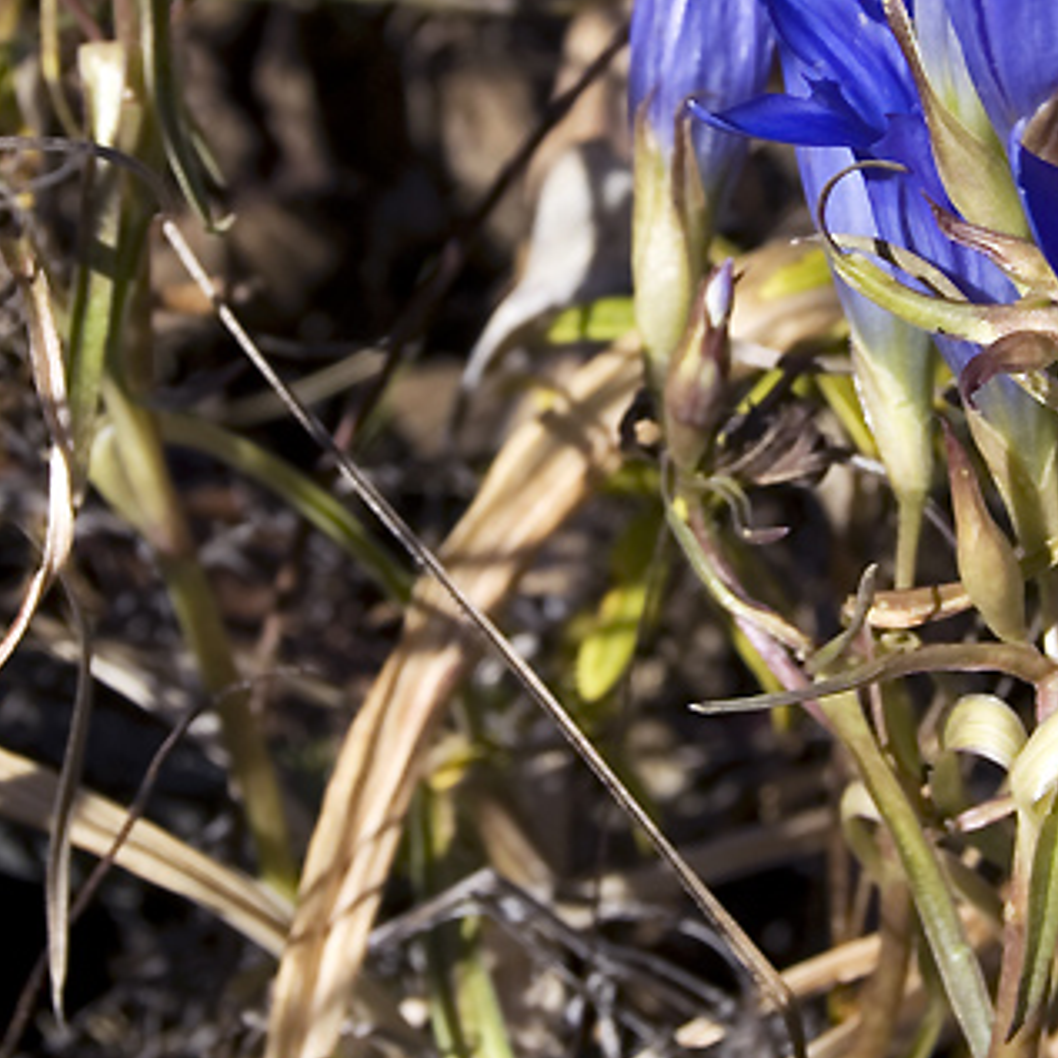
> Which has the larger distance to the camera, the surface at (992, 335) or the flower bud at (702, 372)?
the flower bud at (702, 372)
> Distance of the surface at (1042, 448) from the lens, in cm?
approximately 30.0 centimetres
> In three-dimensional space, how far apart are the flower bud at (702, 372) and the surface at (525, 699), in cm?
approximately 7.7 centimetres
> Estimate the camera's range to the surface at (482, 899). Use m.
approximately 0.372 metres
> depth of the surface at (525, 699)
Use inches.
approximately 15.5 inches
